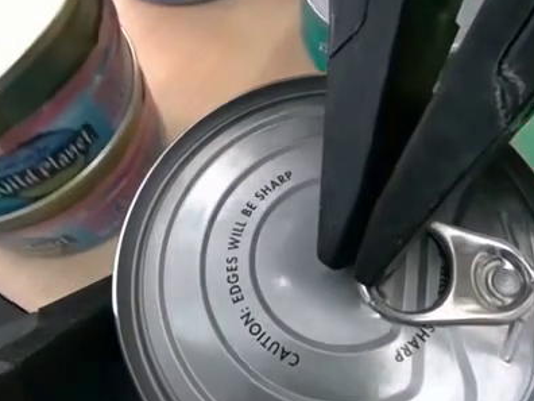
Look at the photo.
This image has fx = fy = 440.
(1) Horizontal position check: is the silver-lidded tin at (267, 357) right or left of the silver lid at (0, 19) in the image?
1) left 2) right
Solution: 2)
(2) Assuming the silver-lidded tin at (267, 357) stays put, should the silver lid at (0, 19) be carried down or up in the picture to reach it?
1) down 2) up
Solution: 1)
